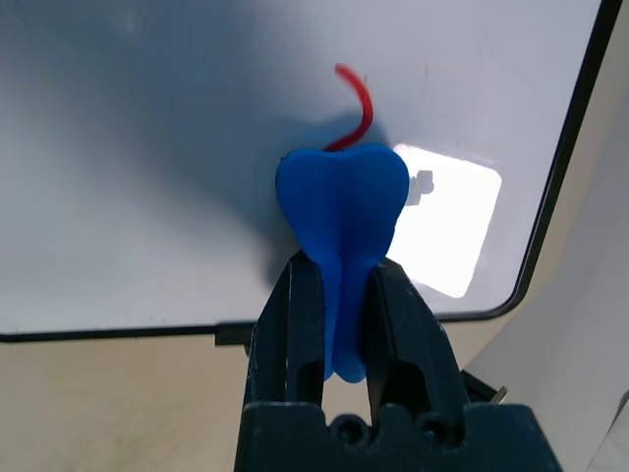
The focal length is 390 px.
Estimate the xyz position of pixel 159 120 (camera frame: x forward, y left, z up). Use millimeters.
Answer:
(120, 47, 36)

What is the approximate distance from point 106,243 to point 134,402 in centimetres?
9.6

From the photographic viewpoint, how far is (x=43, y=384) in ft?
0.547

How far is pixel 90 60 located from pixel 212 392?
15.8 centimetres

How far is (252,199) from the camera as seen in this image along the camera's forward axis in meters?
0.136

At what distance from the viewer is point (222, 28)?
0.357 feet

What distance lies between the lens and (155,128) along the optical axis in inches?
4.78

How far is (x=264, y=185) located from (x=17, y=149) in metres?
0.079

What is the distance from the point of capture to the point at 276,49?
112 millimetres

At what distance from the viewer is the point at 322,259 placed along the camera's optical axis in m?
0.109

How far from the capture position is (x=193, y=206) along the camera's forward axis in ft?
0.445

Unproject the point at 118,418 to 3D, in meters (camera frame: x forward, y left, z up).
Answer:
(0.193, 0.096, -0.092)

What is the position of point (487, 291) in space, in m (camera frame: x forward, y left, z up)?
(0.163, -0.076, -0.024)

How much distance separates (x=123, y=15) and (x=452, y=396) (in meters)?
0.125

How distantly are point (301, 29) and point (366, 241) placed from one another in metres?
0.063

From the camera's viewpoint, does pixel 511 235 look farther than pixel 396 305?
Yes

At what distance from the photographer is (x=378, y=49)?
11.4 centimetres

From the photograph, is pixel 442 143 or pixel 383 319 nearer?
pixel 383 319

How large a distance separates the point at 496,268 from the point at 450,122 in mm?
67

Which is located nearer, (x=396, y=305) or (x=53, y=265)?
(x=396, y=305)

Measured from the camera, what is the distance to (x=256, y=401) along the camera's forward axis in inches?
2.89
